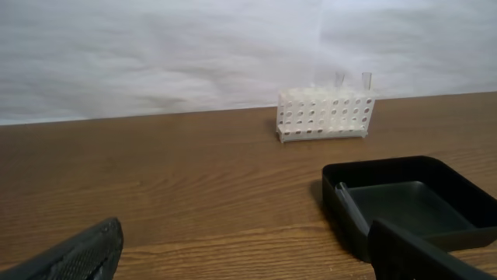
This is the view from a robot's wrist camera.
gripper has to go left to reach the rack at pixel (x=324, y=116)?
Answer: no
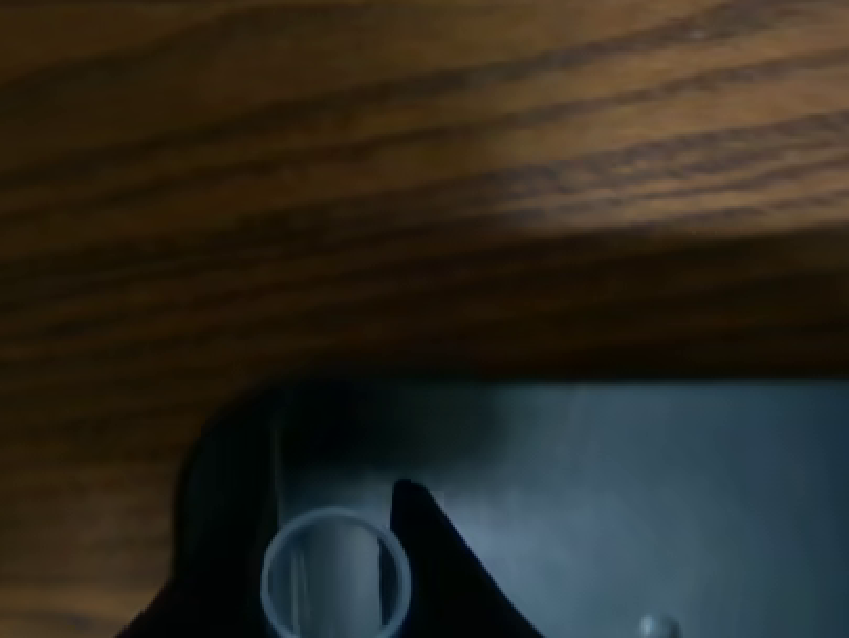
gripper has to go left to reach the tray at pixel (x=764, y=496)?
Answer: no
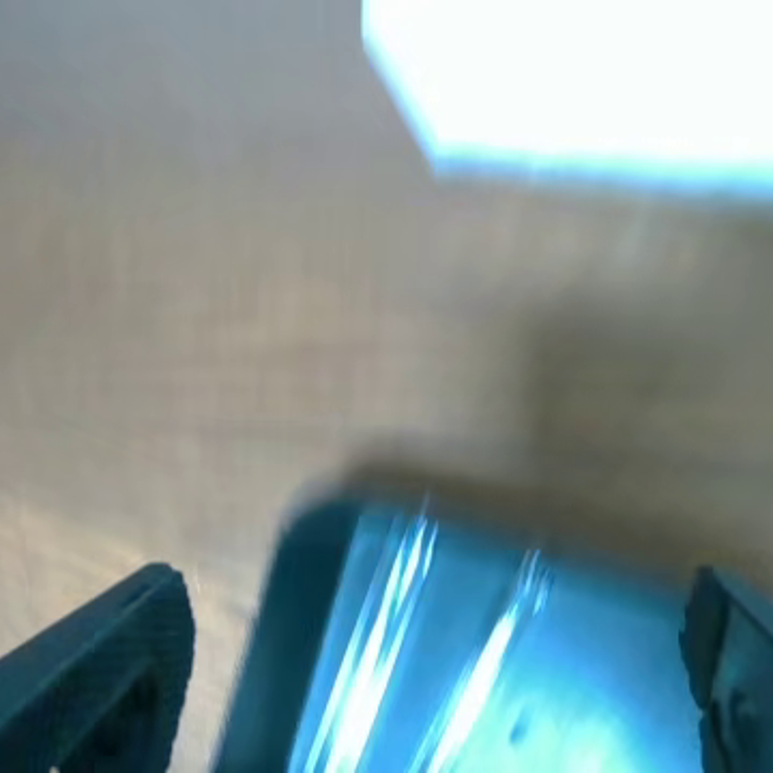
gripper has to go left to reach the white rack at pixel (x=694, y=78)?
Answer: no
